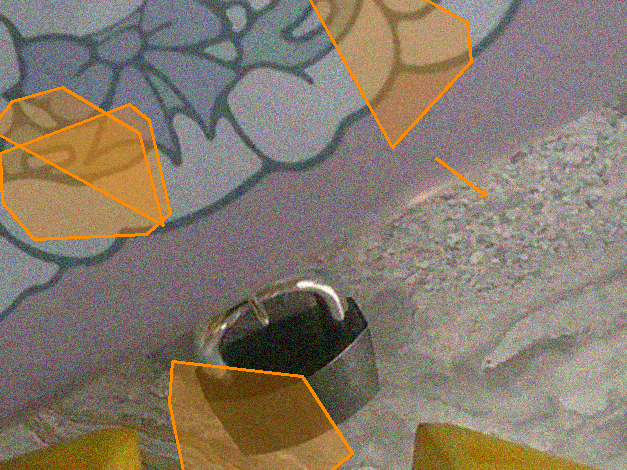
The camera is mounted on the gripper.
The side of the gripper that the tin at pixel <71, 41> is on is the left.
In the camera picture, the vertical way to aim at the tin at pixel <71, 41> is up.
